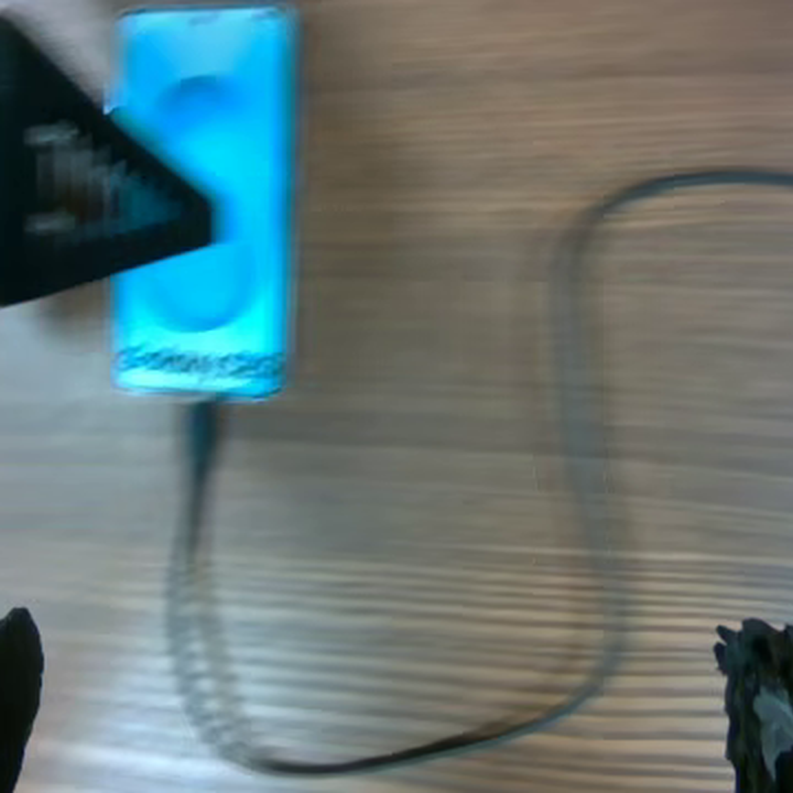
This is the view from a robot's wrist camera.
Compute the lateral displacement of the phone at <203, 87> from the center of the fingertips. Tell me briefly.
Roughly 69 millimeters to the left for the phone at <203, 87>.
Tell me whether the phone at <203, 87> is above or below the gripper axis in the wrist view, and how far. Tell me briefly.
Just 65 millimeters up.
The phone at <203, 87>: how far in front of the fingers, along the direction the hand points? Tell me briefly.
Approximately 216 millimeters.
